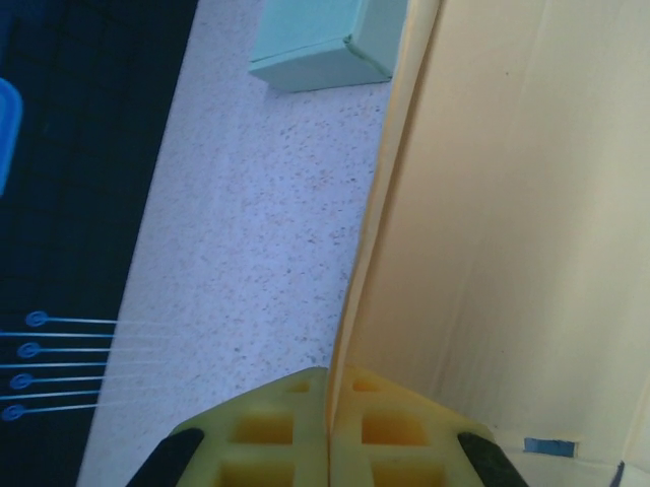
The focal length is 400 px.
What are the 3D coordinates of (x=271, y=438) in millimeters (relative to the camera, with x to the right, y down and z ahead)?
(-10, 36, 72)

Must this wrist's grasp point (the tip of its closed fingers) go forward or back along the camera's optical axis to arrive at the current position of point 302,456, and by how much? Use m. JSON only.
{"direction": "back", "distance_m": 0.036}

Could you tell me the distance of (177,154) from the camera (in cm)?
45.0

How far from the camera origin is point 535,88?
0.353 feet

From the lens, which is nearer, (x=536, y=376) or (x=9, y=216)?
(x=536, y=376)

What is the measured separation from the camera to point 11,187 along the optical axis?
40.4 cm

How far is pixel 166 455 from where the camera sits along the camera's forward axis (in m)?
0.057

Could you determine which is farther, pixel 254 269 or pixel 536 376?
pixel 254 269

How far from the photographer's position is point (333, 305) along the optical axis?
0.237 metres

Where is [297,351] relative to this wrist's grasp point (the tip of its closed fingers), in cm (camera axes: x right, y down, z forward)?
(-1.9, 3.5, 16.0)

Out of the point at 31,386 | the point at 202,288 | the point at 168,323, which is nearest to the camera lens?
the point at 202,288

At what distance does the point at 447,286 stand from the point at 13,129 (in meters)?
0.472

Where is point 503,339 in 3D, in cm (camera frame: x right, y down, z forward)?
(5.0, 2.7, 11.0)

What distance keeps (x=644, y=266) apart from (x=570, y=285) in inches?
0.85

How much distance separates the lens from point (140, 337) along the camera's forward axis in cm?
43.6

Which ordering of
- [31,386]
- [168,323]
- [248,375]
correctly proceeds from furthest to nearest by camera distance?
[31,386] → [168,323] → [248,375]

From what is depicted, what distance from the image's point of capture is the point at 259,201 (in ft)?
1.024

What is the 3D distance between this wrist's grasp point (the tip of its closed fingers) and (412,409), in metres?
0.028

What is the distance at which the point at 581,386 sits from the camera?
0.113 meters

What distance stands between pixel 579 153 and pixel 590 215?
0.018m

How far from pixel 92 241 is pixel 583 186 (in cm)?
49.3

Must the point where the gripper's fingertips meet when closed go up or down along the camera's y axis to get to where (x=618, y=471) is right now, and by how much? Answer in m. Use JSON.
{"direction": "down", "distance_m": 0.033}

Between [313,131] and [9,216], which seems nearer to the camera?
[313,131]

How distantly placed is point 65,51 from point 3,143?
0.115 meters

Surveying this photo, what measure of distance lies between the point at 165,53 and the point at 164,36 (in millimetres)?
19

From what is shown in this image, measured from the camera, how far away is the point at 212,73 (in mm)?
420

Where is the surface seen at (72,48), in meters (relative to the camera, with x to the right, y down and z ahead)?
(-0.268, -0.207, 0.415)
